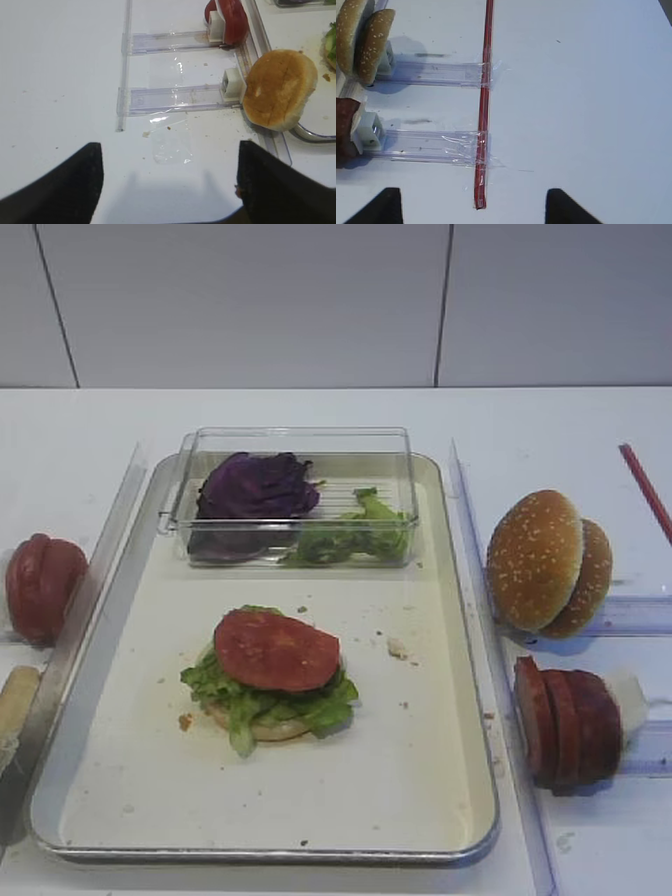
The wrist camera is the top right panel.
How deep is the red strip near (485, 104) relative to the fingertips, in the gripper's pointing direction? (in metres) 0.256 metres ahead.
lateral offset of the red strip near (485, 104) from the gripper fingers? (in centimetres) For the red strip near (485, 104): 1.5 centimetres right.
